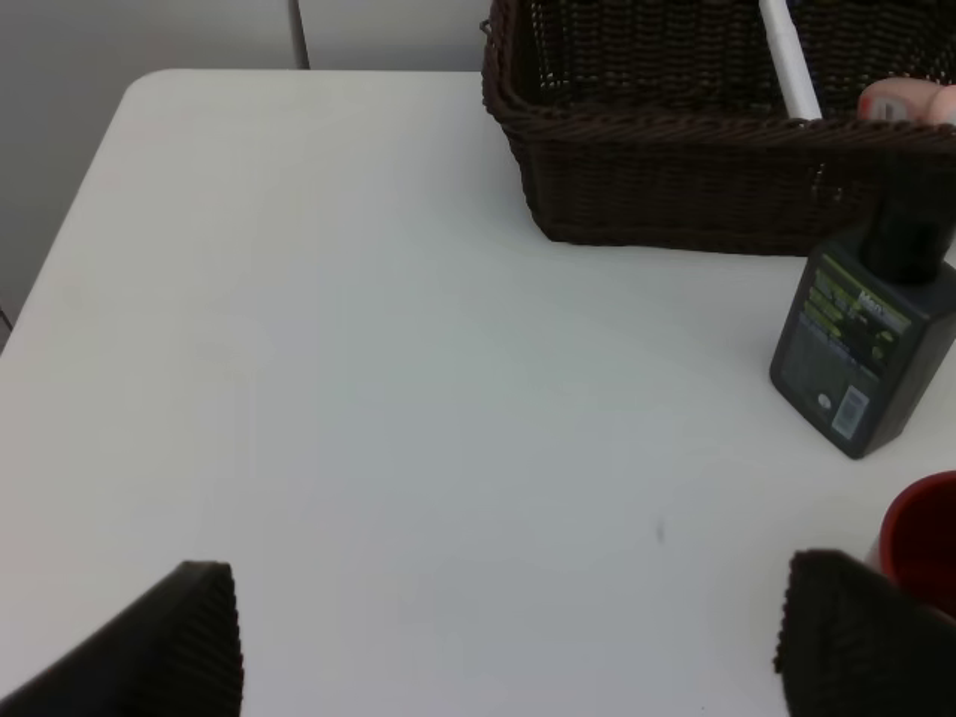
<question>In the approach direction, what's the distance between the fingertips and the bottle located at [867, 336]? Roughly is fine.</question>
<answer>Approx. 10 inches</answer>
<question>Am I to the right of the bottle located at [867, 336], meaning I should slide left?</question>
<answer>No</answer>
